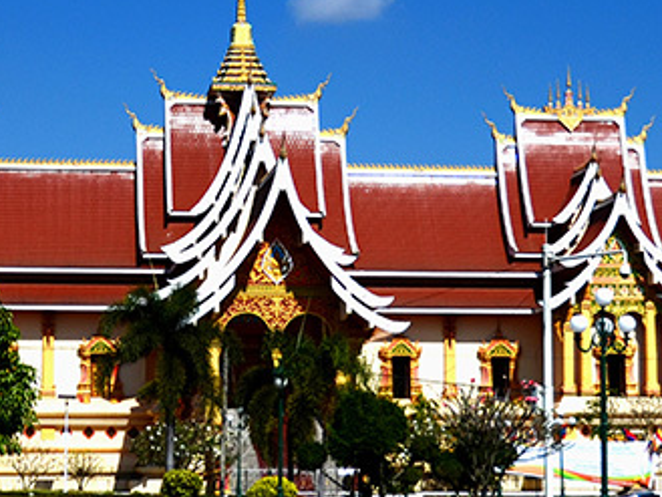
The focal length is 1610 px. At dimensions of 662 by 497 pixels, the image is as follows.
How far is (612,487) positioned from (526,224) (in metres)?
10.4

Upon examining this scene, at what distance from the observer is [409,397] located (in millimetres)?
46081

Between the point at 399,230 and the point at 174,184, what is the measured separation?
6.96 meters

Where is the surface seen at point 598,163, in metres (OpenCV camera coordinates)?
(7.93, -2.52, 48.88)

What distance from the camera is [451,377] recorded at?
4645 cm

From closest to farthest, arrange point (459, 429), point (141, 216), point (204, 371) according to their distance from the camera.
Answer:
point (459, 429), point (204, 371), point (141, 216)

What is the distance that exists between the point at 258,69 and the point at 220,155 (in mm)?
4341

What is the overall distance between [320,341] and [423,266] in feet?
25.7

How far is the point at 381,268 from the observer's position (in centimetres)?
4729

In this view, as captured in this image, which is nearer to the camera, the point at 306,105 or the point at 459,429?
the point at 459,429

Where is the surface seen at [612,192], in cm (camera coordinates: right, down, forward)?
(799, -160, 4677)

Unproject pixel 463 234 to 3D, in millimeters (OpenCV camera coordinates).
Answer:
(3948, -421, 48719)

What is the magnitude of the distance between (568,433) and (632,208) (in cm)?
766

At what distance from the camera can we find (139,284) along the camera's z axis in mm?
45842

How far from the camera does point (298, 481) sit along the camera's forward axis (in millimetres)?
41273

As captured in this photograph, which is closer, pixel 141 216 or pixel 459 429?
pixel 459 429

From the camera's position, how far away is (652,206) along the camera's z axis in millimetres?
50038

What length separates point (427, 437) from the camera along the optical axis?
30626 millimetres

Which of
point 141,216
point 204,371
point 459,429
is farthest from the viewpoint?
point 141,216

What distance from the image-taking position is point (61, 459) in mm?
43318

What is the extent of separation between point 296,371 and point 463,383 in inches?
386

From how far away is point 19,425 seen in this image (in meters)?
35.7

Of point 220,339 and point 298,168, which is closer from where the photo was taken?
point 220,339
